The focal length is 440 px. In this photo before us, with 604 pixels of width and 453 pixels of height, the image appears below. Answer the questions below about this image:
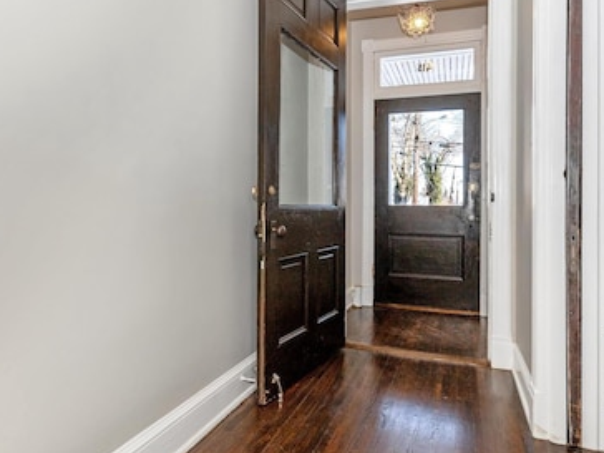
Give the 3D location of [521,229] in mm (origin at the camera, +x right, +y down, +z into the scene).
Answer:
(1168, 14, 2297)

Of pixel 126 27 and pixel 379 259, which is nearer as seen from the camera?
pixel 126 27

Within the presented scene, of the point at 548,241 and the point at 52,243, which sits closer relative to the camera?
the point at 52,243

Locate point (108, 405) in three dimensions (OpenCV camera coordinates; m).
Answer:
(-0.58, 0.54, 1.40)

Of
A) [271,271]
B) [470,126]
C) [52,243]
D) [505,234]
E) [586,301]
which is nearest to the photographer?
[52,243]

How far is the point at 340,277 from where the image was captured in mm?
2793

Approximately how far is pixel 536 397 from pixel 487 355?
102cm

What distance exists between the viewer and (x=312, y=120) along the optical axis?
2618 millimetres

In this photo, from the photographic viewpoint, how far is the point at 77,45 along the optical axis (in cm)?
124

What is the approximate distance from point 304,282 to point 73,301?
126 cm

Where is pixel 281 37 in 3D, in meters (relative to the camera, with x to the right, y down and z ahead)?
(-0.09, -0.91, 2.09)

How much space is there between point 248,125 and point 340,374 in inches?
56.2

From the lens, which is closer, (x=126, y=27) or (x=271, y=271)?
(x=126, y=27)

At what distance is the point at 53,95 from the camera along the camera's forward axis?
1.19m

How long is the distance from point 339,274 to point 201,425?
1.23 m

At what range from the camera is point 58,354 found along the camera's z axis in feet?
4.06

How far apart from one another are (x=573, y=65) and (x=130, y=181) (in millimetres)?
1668

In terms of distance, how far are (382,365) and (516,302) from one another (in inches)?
33.1

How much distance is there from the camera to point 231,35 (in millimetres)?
1969

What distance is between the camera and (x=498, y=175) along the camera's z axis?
99.1 inches

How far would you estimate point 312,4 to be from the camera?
2.35 metres

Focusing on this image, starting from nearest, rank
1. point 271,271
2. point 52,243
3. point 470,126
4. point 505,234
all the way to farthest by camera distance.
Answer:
point 52,243 < point 271,271 < point 505,234 < point 470,126

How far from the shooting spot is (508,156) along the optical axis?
247cm
